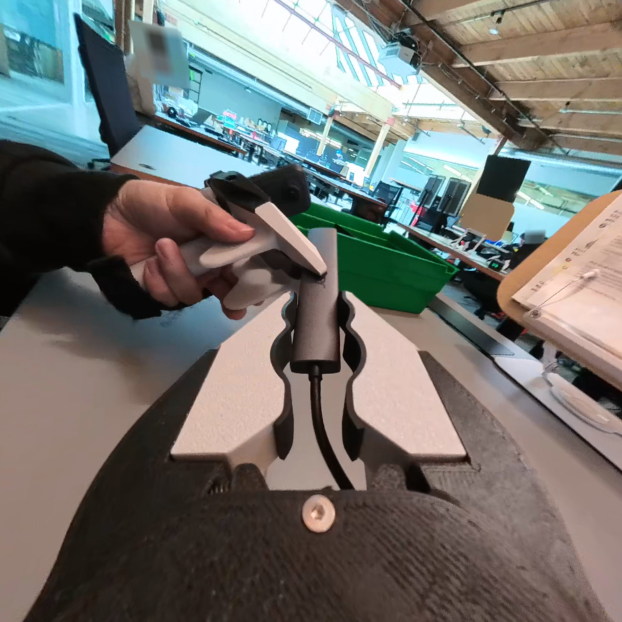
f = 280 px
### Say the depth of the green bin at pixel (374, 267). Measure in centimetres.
about 41.8 centimetres

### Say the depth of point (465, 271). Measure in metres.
about 1.924 metres

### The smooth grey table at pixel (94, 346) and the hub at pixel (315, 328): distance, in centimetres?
about 18.4 centimetres

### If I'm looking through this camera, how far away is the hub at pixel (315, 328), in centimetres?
about 12.4 centimetres

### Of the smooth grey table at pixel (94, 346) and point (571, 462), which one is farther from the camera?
point (571, 462)

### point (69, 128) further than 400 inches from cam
no

